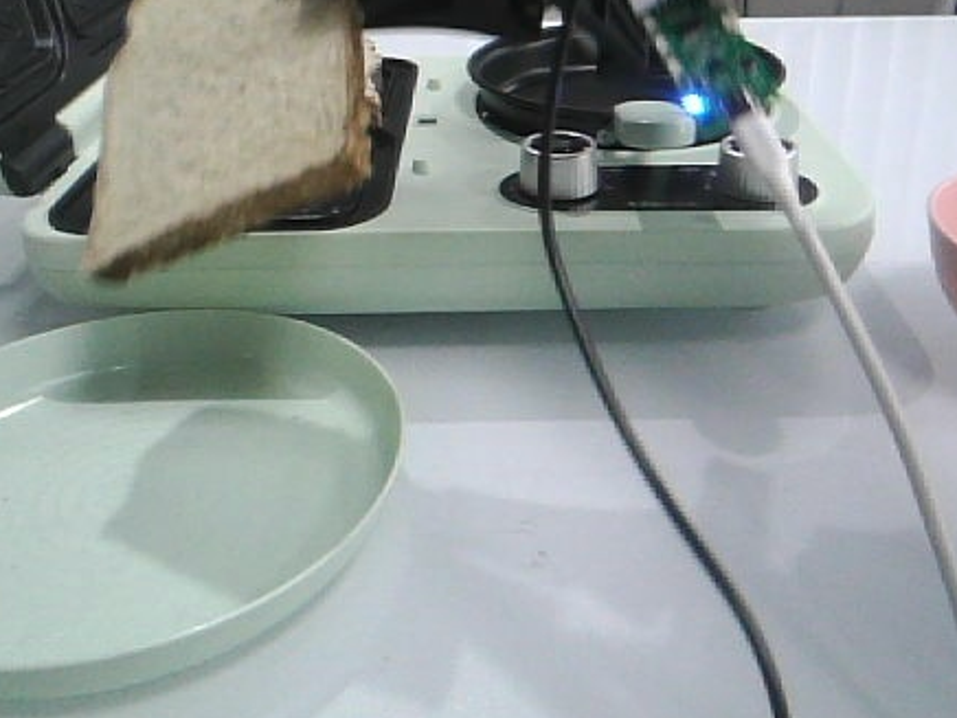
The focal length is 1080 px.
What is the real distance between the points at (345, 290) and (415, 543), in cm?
11.7
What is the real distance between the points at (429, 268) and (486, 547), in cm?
12.1
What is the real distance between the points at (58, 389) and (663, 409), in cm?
23.4
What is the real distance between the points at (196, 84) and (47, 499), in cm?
14.6
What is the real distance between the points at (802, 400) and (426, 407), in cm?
14.7
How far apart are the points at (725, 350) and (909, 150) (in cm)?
28.4
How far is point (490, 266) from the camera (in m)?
0.428
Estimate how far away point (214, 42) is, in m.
0.377
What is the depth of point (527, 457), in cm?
39.0
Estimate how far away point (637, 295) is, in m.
0.434
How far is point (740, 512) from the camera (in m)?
0.362
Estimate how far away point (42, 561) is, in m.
0.328
